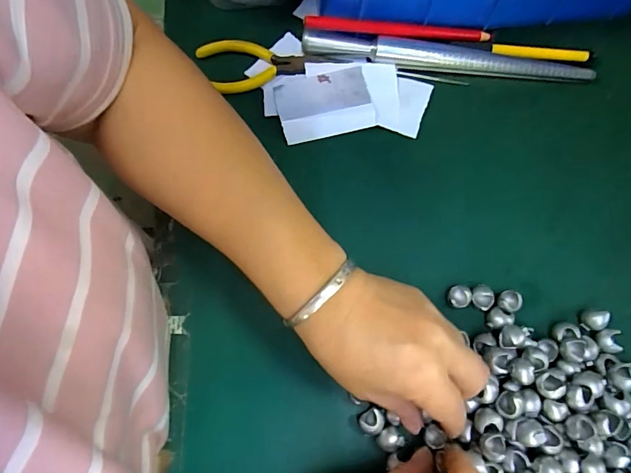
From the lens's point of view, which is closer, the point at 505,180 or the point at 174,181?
the point at 174,181

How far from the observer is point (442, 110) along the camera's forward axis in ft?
1.134

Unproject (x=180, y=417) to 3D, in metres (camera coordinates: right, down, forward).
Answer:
(-0.093, 0.124, 0.287)

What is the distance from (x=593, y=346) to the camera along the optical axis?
295 millimetres

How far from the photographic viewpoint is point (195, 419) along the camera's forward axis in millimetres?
287

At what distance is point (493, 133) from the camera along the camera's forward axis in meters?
0.341

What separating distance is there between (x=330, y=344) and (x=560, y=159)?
24.8cm

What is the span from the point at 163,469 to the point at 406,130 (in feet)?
1.001

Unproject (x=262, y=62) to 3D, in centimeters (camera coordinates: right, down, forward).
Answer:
(-4.5, -15.0, 36.1)

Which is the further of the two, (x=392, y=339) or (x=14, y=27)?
(x=392, y=339)

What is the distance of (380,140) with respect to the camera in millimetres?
341

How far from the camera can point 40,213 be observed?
0.174 metres

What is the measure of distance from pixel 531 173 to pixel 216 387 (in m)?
0.290

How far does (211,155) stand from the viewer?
0.238 metres

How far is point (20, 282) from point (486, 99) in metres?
0.343

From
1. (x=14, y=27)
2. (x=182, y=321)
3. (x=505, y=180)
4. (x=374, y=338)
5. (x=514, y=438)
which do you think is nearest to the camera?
(x=14, y=27)

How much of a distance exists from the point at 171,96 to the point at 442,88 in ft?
0.743

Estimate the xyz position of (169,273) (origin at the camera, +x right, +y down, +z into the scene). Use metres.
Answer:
(-0.109, 0.028, 0.314)

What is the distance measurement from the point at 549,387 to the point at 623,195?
0.173 m

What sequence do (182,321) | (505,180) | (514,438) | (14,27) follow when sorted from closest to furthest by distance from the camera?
(14,27) → (514,438) → (182,321) → (505,180)

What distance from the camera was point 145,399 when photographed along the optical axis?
0.815 feet

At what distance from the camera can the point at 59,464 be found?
170mm

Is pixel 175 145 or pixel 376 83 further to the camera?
pixel 376 83
